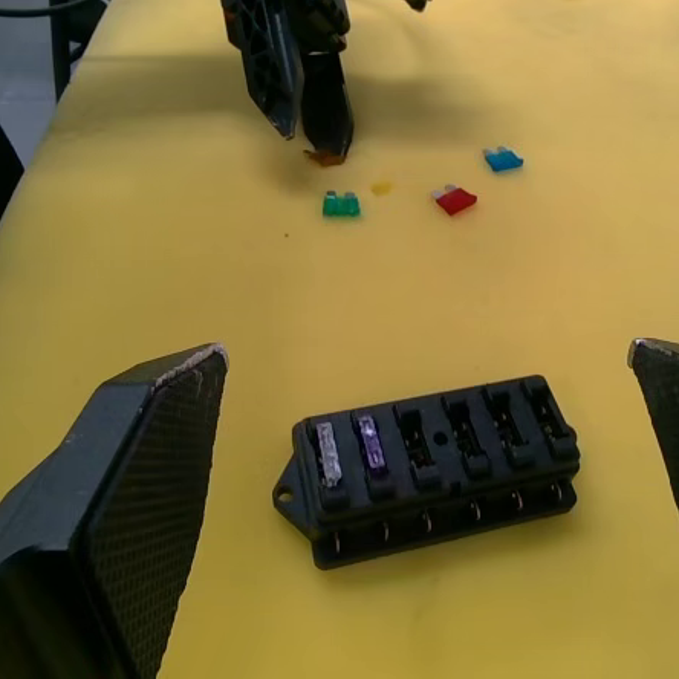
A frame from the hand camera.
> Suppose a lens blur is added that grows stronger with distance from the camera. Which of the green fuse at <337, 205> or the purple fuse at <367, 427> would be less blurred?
the purple fuse
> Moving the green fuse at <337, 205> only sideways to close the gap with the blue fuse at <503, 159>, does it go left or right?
right
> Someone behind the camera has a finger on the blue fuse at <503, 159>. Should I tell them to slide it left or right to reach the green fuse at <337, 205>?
left
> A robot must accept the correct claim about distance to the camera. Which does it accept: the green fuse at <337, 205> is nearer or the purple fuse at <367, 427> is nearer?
the purple fuse is nearer
